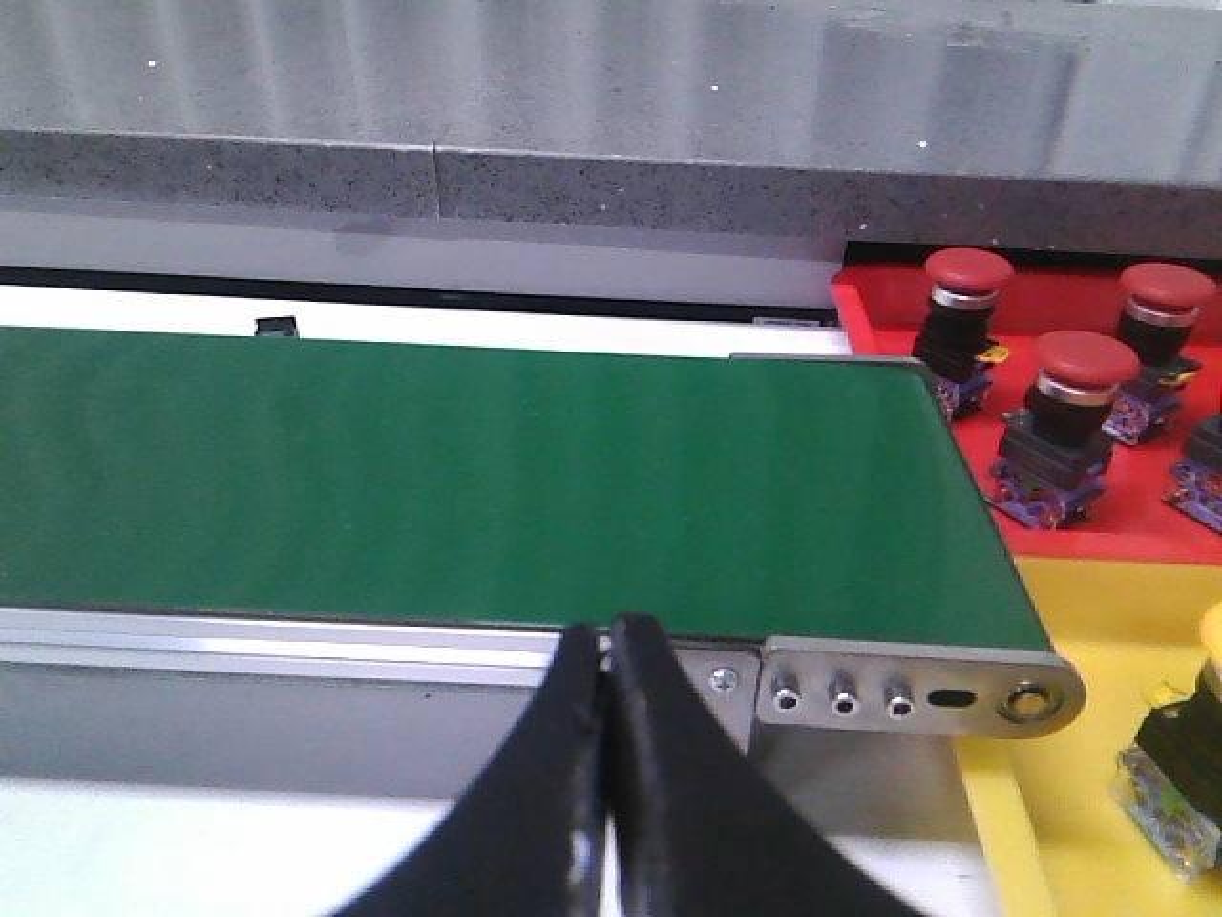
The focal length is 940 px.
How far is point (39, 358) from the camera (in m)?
0.35
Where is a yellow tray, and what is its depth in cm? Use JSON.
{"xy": [1066, 854], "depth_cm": 26.5}
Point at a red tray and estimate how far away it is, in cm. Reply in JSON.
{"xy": [881, 297], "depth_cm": 52.1}
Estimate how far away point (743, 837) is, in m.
0.07
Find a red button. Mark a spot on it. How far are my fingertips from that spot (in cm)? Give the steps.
Where the fingertips would meet: at (629, 694), depth ≈ 11.7 cm
Red button: at (969, 272), depth ≈ 41.2 cm
Forward = object depth − fingertip depth = 41.2 − 11.7 = 29.5 cm
Right of the fingertips ≈ 15.6 cm
Down from the fingertips ≈ -10.4 cm
Straight-line distance = √(forward² + right² + down²) = √(29.5² + 15.6² + (-10.4)²) = 35.0 cm
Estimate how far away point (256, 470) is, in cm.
29.8
